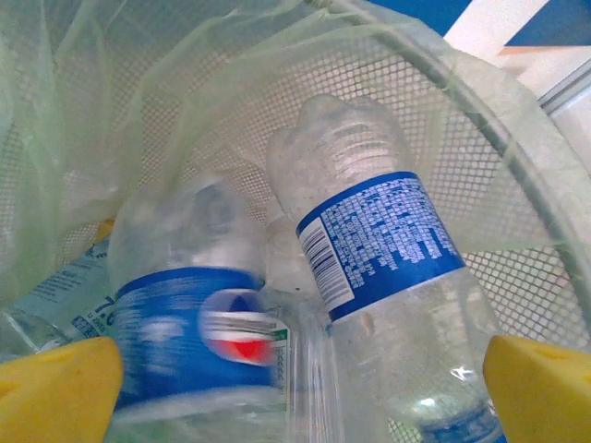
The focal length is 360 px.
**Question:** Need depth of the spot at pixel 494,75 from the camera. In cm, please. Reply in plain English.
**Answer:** The distance between the lens and the spot at pixel 494,75 is 14.7 cm.

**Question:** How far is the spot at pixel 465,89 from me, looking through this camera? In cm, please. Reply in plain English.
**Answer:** Along the camera's viewing axis, the spot at pixel 465,89 is 14.6 cm out.

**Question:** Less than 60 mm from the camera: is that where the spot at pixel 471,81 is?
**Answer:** No.

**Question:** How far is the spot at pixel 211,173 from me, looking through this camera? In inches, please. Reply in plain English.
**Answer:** The spot at pixel 211,173 is at a depth of 9.2 in.

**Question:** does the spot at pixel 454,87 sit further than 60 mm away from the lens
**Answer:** Yes.

